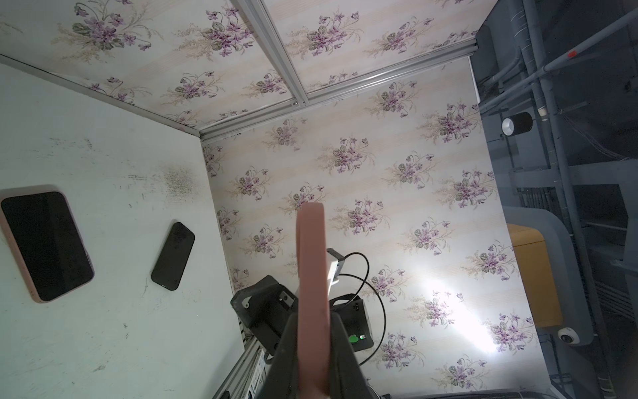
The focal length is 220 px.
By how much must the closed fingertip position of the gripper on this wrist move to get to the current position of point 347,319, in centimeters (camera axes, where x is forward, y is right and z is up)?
(27.4, 5.4, -13.9)

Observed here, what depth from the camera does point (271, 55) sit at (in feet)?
1.591

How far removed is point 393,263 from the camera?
2.591 feet

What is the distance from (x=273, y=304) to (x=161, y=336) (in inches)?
13.52

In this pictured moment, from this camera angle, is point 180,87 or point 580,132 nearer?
point 180,87

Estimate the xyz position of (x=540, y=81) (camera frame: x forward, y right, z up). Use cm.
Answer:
(188.9, 190.5, 91.5)

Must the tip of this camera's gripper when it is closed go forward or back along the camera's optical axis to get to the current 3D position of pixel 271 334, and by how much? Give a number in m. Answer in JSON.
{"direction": "forward", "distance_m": 0.218}

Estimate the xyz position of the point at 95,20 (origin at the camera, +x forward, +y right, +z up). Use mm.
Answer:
(373, -365, 276)

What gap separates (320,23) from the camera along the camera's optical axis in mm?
515

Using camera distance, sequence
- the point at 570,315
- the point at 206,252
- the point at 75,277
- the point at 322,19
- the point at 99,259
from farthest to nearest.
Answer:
the point at 570,315, the point at 206,252, the point at 322,19, the point at 99,259, the point at 75,277

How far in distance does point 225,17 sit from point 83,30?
9.25 inches

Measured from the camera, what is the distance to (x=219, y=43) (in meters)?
0.497

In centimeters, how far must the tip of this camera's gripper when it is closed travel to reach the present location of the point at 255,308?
24.4

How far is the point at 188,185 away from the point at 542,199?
3.059 meters

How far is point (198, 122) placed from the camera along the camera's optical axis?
776 millimetres

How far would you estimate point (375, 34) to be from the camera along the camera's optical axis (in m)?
0.585

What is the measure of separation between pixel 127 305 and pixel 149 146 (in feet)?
1.145

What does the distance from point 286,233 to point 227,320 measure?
1.051ft

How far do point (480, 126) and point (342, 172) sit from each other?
470 millimetres

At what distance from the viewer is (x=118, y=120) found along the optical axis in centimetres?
50.4

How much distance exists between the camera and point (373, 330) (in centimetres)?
80.0

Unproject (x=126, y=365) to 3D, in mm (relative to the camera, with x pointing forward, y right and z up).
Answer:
(409, -346, -290)

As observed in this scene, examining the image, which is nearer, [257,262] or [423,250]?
[423,250]

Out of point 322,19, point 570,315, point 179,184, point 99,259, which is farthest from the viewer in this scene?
point 570,315

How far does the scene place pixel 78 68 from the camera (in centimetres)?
43.4

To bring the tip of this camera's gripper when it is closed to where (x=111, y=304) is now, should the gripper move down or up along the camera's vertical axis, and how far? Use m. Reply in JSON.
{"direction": "down", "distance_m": 0.134}

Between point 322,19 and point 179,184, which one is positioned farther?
point 179,184
